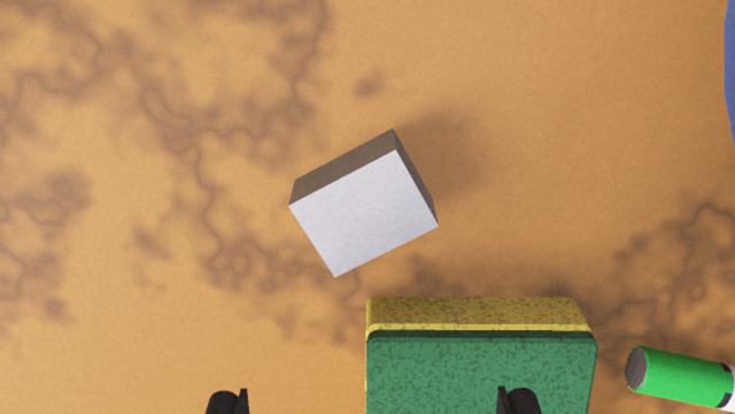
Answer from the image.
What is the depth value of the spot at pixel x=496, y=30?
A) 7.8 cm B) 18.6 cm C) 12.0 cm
B)
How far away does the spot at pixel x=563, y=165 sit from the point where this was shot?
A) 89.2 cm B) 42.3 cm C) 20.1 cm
C)
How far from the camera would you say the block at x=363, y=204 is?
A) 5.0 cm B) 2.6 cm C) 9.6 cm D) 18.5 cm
D)
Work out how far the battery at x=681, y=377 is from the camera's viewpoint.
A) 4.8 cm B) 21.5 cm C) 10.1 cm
B)
